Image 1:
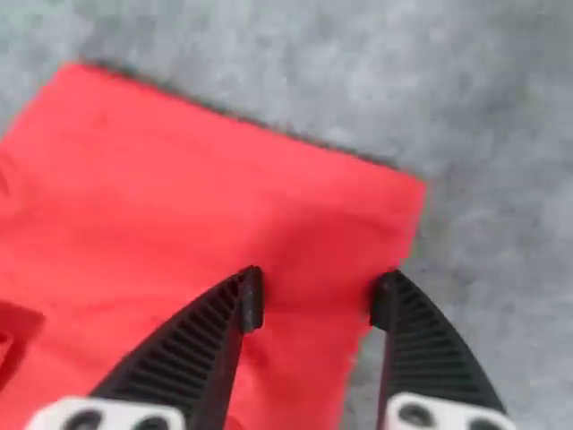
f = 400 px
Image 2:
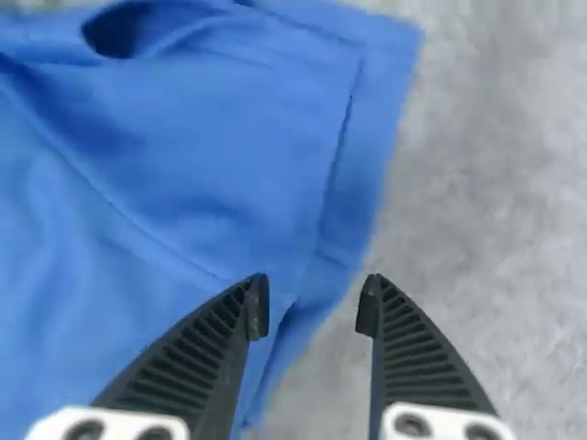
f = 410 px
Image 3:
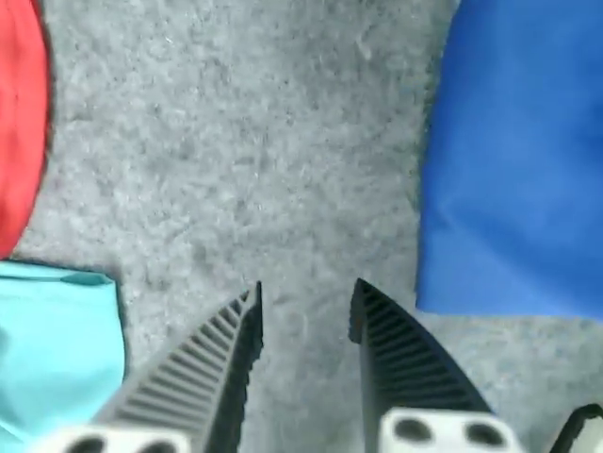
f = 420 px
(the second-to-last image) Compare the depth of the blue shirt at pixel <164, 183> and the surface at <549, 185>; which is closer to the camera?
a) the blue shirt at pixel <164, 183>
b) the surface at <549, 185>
a
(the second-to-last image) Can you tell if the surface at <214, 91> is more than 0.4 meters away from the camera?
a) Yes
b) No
b
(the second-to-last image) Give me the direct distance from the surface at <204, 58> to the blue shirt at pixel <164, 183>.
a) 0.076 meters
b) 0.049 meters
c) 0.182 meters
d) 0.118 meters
b
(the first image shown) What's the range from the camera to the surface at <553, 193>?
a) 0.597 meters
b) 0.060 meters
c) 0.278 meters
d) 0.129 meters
d
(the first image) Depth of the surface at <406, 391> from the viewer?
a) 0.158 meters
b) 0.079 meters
b
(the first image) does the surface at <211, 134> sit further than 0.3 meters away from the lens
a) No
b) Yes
a
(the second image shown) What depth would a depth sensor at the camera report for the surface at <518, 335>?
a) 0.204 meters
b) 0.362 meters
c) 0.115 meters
a
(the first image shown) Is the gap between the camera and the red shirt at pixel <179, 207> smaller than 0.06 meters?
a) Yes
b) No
b
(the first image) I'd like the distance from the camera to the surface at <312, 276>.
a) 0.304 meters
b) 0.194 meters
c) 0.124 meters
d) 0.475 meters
c
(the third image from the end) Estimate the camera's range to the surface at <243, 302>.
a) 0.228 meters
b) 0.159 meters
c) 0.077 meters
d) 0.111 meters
d
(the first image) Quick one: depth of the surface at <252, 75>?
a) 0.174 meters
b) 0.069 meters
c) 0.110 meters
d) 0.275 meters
c
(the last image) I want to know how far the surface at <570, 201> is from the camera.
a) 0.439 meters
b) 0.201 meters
b
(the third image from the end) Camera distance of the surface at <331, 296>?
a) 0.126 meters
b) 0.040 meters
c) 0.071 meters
a
